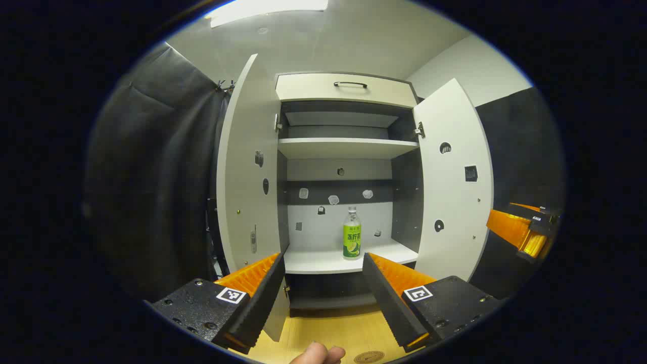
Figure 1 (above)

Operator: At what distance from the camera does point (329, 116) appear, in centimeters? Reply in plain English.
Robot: About 61.0 centimetres.
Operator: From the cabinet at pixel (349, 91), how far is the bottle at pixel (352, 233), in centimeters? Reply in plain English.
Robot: Just about 54.3 centimetres.
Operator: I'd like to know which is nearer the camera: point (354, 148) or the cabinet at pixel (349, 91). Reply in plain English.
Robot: That would be the cabinet at pixel (349, 91).
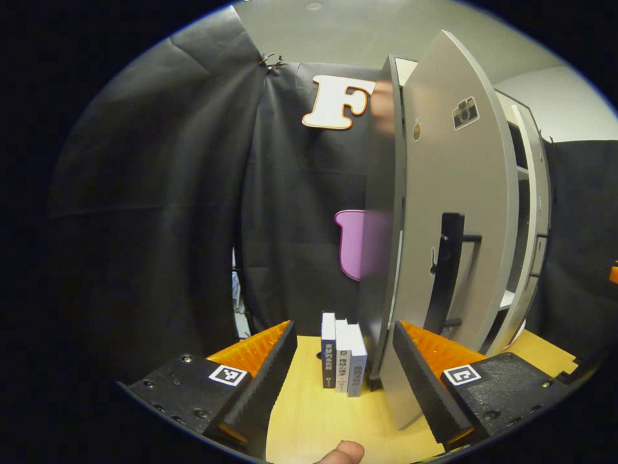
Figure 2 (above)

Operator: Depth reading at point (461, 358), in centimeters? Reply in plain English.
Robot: Point (461, 358) sits about 6.6 centimetres away.
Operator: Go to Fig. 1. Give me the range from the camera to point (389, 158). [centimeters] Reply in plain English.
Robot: I'd say 73.1 centimetres.
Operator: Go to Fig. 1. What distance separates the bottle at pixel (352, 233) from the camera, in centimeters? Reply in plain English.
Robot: Close to 51.3 centimetres.
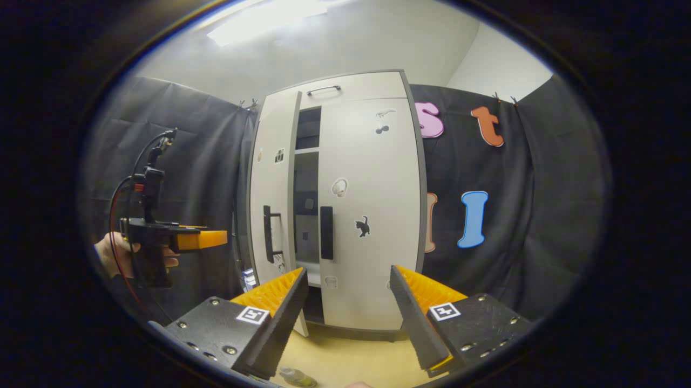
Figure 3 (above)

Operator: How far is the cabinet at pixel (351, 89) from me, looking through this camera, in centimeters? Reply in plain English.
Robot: Around 47.5 centimetres.
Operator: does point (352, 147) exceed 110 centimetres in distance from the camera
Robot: No
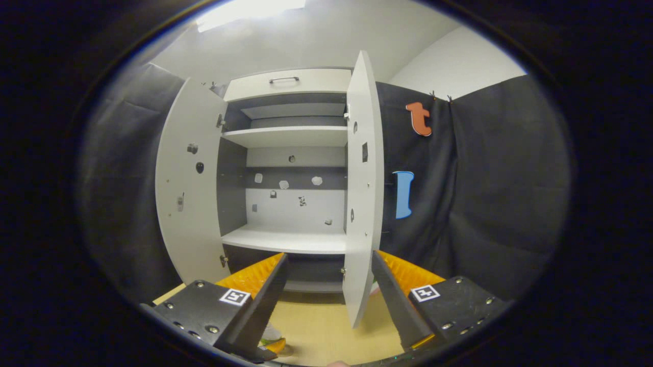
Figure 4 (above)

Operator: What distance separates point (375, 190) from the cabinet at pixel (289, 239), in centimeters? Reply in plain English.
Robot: It comes to 54.8 centimetres.
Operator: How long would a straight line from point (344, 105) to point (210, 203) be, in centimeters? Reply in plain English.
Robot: roughly 72.1 centimetres
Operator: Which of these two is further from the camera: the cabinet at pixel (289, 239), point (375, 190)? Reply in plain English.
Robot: I think the cabinet at pixel (289, 239).
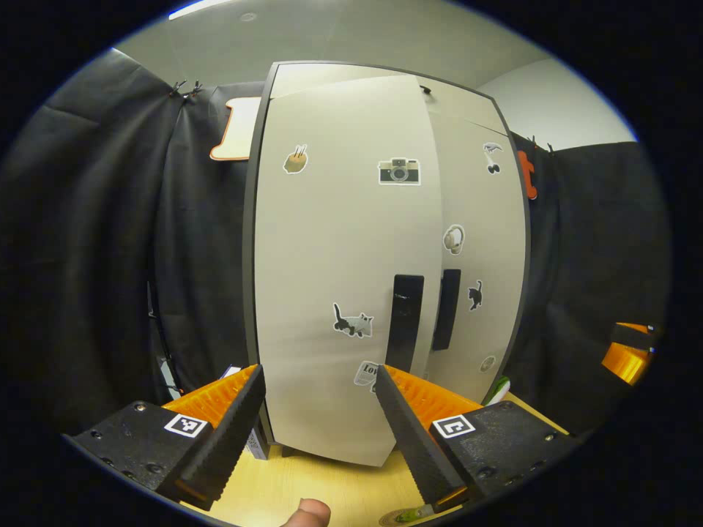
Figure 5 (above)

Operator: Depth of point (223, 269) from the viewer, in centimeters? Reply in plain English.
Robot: I'd estimate 65.8 centimetres.
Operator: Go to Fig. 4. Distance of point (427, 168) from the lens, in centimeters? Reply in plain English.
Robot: Around 94.0 centimetres.
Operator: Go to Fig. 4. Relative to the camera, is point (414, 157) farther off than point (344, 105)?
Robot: Yes
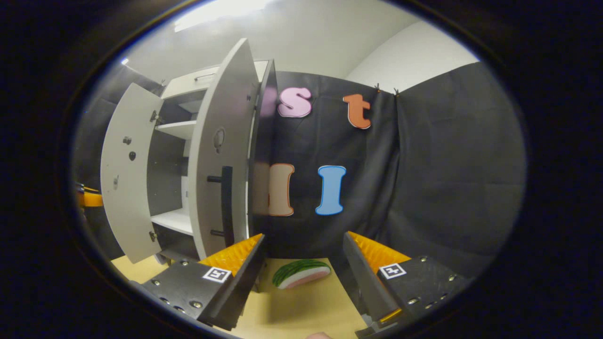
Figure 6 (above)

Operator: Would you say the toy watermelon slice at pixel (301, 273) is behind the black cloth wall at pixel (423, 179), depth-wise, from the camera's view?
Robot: No
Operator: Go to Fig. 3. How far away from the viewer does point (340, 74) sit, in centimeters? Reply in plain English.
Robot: I'd say 48.7 centimetres.
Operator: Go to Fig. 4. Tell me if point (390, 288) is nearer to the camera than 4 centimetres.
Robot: No
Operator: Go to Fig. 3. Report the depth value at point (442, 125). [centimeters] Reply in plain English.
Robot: About 69.6 centimetres from the camera.
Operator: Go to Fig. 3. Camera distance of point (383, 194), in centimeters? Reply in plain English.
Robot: I'd estimate 41.6 centimetres.
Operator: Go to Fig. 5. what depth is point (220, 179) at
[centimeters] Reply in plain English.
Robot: 61.1 centimetres, roughly.
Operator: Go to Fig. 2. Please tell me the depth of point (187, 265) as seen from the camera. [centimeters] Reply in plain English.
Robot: Its depth is about 42.9 centimetres.
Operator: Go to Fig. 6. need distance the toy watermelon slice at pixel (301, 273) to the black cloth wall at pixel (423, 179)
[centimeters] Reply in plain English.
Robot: They're about 88.8 centimetres apart.
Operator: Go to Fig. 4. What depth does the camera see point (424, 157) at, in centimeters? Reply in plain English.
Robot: Its depth is about 92.4 centimetres.
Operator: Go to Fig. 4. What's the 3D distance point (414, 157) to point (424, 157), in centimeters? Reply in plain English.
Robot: Roughly 9.0 centimetres.
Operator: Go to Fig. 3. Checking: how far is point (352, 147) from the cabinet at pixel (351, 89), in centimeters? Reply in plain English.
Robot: I get 26.3 centimetres.
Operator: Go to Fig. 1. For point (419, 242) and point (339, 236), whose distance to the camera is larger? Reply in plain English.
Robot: I think point (339, 236).
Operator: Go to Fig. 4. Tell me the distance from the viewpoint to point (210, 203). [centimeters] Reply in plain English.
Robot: 48.6 centimetres, roughly.
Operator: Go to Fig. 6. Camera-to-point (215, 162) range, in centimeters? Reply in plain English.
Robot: I'd say 22.3 centimetres.
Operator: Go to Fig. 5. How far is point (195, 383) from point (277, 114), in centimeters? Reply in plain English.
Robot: Around 98.3 centimetres.
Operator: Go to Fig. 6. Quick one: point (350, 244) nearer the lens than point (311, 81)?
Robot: Yes
